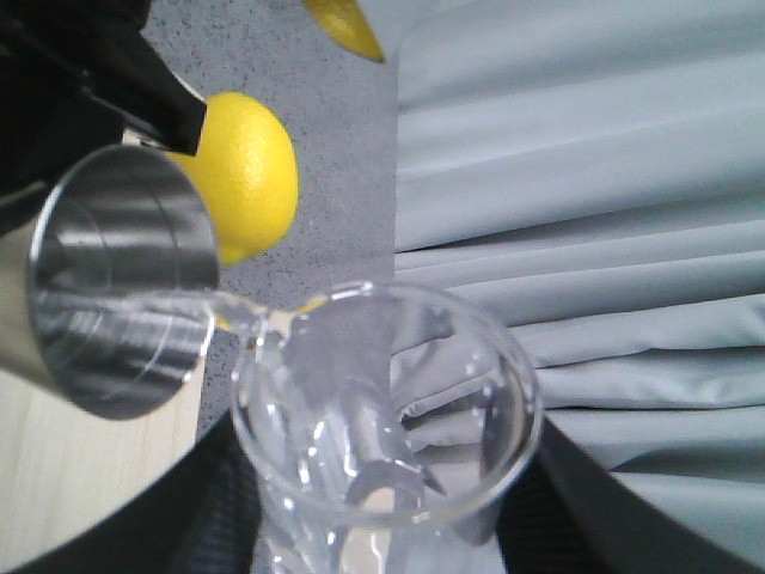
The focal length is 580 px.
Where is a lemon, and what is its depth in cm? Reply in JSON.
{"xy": [245, 173], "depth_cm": 27.2}
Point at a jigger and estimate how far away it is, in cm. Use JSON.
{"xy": [121, 300], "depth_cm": 11.2}
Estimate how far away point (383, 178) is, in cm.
66.4
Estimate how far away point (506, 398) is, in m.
0.10
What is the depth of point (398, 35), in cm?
12.6
